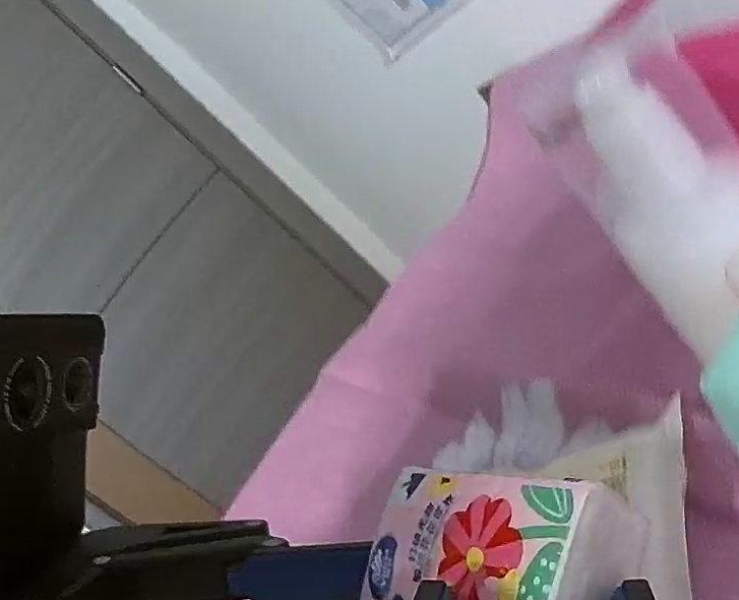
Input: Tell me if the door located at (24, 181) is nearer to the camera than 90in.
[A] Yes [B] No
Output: A
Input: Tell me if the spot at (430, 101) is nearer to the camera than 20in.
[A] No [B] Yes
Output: A
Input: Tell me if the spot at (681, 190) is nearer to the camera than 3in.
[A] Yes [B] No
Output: B
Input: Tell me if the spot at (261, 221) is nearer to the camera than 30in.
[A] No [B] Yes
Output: A
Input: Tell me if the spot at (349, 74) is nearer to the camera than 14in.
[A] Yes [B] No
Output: B
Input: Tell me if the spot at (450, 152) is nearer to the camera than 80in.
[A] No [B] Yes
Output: B
